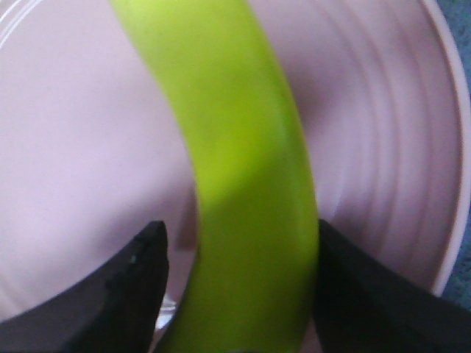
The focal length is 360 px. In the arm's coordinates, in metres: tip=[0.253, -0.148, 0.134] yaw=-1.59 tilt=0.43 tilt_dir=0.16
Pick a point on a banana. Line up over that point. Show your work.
Banana: pixel (243, 184)
Going straight down, the gripper lands at: (234, 264)
Offset right in the image ≈ 0.003 m
Offset up in the image ≈ 0.025 m
Image right, in the arm's axes = (cos(yaw), sin(yaw)) = (cos(-1.59), sin(-1.59)) = (-0.019, -1.000)
Image up, in the arm's axes = (-sin(yaw), cos(yaw)) = (1.000, -0.019)
Move = offset right × image right + offset up × image up = 0.003 × (-0.019, -1.000) + 0.025 × (1.000, -0.019) = (0.025, -0.003) m
New position = tip + move = (0.253, -0.148) + (0.025, -0.003) = (0.278, -0.151) m
Length of the move = √(0.025² + (-0.003)²) = 0.025 m
Lined up already (within 0.02 m)? 0.025 ≥ 0.02, so no
